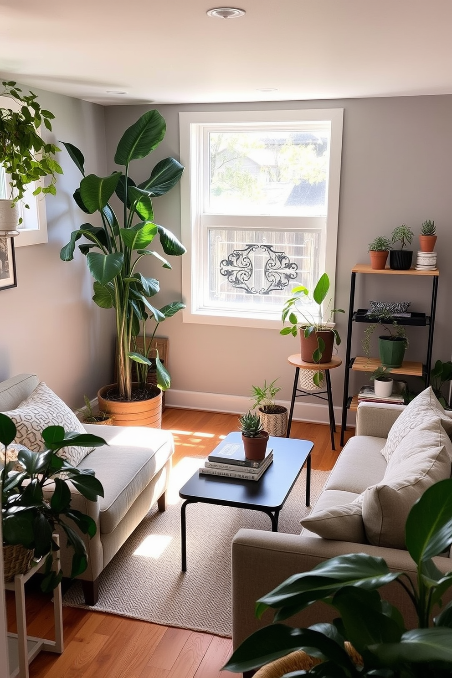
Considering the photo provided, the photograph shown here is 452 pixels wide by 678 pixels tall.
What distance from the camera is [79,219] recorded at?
4.32 meters

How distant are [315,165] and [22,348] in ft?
7.75

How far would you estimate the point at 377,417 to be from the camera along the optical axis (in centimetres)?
332

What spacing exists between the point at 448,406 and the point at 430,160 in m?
1.63

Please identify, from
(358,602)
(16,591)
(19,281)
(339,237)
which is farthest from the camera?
(339,237)

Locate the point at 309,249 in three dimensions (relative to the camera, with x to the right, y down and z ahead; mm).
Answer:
(610, -656, 4508)

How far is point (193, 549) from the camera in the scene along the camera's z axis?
3.02 meters

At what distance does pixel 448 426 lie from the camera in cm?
269

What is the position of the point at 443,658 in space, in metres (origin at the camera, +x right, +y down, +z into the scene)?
(0.34, 0.49, 0.95)

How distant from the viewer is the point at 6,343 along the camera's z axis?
357cm

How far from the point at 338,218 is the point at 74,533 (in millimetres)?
2914

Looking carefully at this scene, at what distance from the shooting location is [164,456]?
3.22 meters

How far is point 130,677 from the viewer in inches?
87.4

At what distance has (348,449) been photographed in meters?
3.09

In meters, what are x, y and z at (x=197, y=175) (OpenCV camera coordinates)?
(-0.21, -1.22, 4.63)

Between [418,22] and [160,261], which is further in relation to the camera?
[160,261]

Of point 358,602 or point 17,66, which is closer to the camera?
point 358,602

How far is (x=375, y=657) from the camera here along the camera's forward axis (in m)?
1.06

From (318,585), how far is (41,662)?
5.35 feet

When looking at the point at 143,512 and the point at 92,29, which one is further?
the point at 143,512

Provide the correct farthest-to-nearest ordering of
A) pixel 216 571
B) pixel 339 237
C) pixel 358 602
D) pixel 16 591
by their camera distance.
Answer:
pixel 339 237 → pixel 216 571 → pixel 16 591 → pixel 358 602

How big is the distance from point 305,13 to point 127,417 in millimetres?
2744

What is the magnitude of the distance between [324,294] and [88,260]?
1.55 meters
